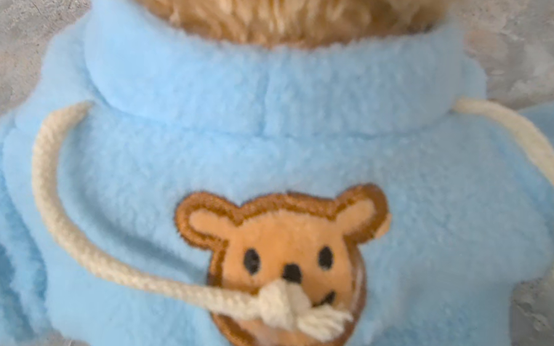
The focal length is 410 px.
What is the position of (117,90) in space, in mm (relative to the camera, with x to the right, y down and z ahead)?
(-33, -16, 82)

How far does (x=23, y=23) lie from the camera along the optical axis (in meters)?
0.28

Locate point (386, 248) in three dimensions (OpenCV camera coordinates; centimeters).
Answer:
(2.1, 1.4, 8.2)

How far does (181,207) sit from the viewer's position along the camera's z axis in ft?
0.27

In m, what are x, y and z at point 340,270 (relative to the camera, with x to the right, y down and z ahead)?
(0.011, 0.017, 0.081)

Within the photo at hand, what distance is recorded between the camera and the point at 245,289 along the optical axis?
0.08 meters

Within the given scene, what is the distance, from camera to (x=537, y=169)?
94 millimetres

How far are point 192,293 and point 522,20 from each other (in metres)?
0.18

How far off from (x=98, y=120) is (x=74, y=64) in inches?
0.55

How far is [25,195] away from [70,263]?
0.059 feet

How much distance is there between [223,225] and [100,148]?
30mm

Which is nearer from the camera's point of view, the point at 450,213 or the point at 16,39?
the point at 450,213

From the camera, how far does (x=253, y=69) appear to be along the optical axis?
0.08 m

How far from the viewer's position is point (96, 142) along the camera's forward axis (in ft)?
0.27

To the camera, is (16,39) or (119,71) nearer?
(119,71)

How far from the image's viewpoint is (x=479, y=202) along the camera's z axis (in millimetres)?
88

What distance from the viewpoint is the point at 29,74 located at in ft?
0.85

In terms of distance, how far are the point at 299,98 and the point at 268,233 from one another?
0.03 meters

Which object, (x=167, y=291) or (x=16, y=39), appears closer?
(x=167, y=291)

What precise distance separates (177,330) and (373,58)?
6.2 centimetres

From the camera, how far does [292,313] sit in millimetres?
77
